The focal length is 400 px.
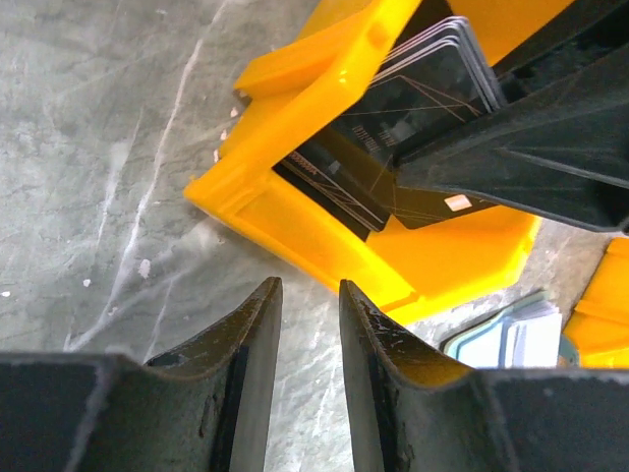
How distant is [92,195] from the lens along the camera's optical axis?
138 mm

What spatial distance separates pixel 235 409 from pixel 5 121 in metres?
0.11

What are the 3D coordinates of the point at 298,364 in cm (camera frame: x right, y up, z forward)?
(-0.8, -6.6, 20.4)

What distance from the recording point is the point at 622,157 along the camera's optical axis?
0.12 metres

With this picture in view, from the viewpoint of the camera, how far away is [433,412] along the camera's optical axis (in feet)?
0.15

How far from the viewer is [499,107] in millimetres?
127

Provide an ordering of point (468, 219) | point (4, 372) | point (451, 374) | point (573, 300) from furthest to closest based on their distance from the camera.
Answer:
1. point (573, 300)
2. point (468, 219)
3. point (451, 374)
4. point (4, 372)

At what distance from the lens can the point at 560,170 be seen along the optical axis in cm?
12.7

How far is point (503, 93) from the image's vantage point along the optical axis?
0.13 m

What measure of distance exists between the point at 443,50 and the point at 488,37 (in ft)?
0.44

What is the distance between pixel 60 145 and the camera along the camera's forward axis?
130mm

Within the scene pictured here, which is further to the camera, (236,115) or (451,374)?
(236,115)

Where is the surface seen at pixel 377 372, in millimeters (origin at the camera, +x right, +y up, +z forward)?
(12, -27, 79)

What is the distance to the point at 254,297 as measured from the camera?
120mm

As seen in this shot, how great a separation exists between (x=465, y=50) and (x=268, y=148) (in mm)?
63

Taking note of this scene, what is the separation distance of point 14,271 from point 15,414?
12.2cm

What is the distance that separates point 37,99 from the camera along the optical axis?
4.90 inches

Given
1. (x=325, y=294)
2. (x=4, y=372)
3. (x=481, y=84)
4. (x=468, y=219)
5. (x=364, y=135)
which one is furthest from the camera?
(x=325, y=294)

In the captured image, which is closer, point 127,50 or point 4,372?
point 4,372

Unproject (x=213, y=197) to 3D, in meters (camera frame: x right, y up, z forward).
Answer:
(-0.032, 0.012, 0.126)

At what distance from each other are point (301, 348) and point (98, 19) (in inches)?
6.40

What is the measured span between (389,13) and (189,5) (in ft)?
0.28
